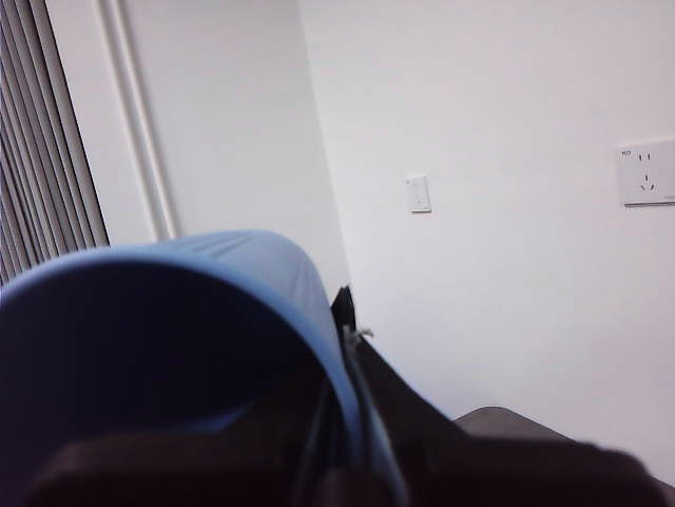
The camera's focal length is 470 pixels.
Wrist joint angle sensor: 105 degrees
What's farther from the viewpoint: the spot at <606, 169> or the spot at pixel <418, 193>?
the spot at pixel <418, 193>
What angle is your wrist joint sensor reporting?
105 degrees
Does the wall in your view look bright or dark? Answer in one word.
Bright
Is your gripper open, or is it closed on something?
My gripper looks closed on the side of a blue, hollow object.
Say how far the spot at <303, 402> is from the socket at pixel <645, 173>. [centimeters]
74.8 centimetres
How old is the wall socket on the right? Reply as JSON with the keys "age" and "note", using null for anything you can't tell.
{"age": null, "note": "I can't tell the socket's age from a photo."}
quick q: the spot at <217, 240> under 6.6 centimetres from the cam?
no
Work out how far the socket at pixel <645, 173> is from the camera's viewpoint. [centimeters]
68.1 centimetres
